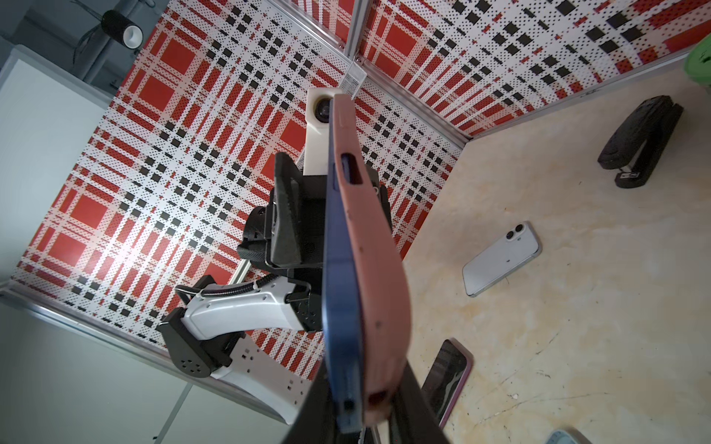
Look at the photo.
Suppose two copies of the black stapler slid sideways at the same speed in opposite directions. Which way, right or left, is the one that exits the photo last going?
A: left
B: right
A
Between the black stapler and the image centre, which has the smaller pixel x-coordinate, the centre or the object?
A: the centre
B: the object
A
Sideways bump of the white phone with the gripper: trailing edge is right or left, camera view?
A: left
B: right
A
